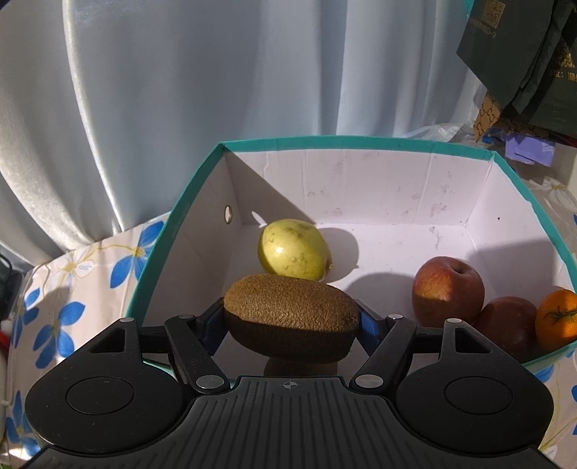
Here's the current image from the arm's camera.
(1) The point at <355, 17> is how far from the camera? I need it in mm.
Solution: About 263mm from the camera.
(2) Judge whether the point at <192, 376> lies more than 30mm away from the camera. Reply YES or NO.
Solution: YES
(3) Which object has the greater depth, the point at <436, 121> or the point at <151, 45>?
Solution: The point at <436, 121> is further away.
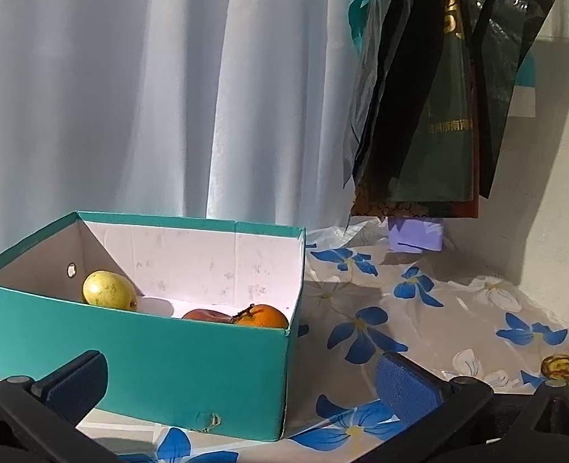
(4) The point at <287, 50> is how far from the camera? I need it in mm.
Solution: About 572mm from the camera.
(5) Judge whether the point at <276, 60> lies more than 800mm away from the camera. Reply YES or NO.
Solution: NO
